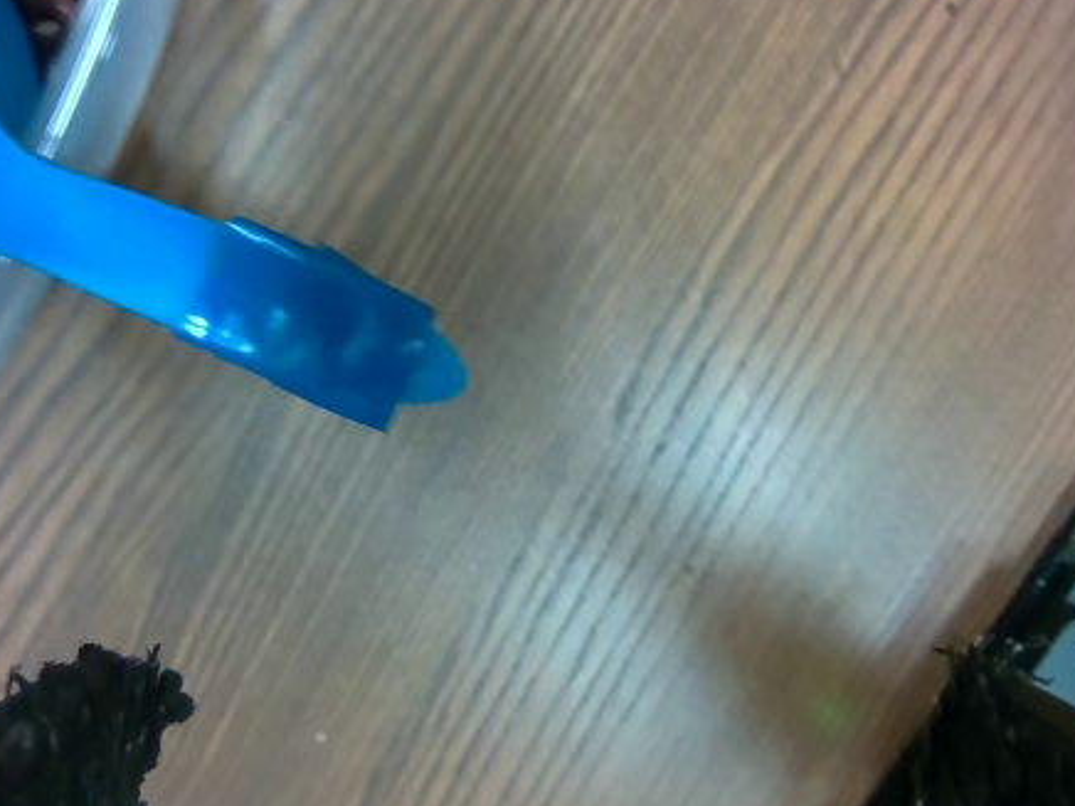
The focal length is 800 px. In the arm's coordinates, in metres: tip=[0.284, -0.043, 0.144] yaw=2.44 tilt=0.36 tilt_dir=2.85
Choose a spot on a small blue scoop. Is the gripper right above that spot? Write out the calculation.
Small blue scoop: pixel (289, 294)
Going straight down, the gripper lands at: (385, 384)
Offset right in the image ≈ -0.024 m
Offset up in the image ≈ 0.040 m
Image right, in the arm's axes = (cos(yaw), sin(yaw)) = (cos(2.44), sin(2.44)) = (-0.764, 0.645)
Image up, in the arm's axes = (-sin(yaw), cos(yaw)) = (-0.645, -0.764)
Move = offset right × image right + offset up × image up = -0.024 × (-0.764, 0.645) + 0.040 × (-0.645, -0.764) = (-0.007, -0.046) m
Goal = tip + move = (0.284, -0.043) + (-0.007, -0.046) = (0.277, -0.089) m
Distance to move = √((-0.007)² + (-0.046)²) = 0.047 m
Lined up (within 0.02 m)? 0.047 ≥ 0.02, so no
